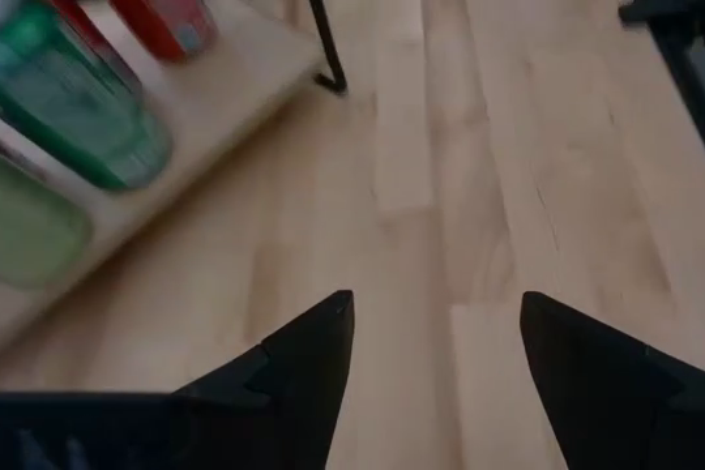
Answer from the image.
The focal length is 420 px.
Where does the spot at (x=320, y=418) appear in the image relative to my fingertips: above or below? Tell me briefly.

In the image, the spot at (x=320, y=418) is below the fingertips.

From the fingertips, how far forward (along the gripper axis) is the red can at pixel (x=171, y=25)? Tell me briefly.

27.4 cm ahead.

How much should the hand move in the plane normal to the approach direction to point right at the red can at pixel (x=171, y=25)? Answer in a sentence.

Go 19.5 cm left and 10.2 cm up.

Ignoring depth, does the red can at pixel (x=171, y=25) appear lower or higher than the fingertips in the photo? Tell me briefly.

The red can at pixel (x=171, y=25) is higher in the photo.

